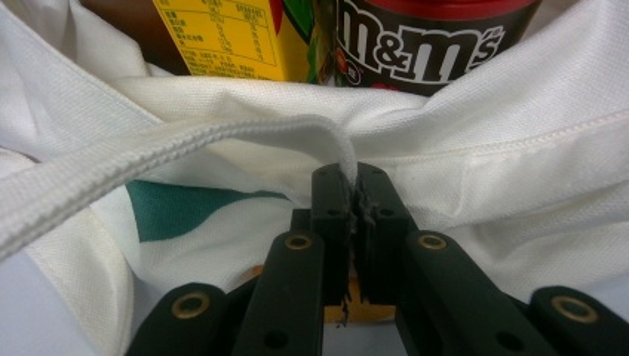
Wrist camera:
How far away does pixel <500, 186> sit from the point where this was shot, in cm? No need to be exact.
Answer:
Approx. 8 centimetres
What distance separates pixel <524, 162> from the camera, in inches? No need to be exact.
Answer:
Approx. 3 inches
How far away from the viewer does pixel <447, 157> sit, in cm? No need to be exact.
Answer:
Approx. 9 centimetres
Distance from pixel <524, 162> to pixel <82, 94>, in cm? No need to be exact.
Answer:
Approx. 12 centimetres
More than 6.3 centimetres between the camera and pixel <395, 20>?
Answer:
Yep
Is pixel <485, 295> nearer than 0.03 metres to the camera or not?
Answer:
Nope
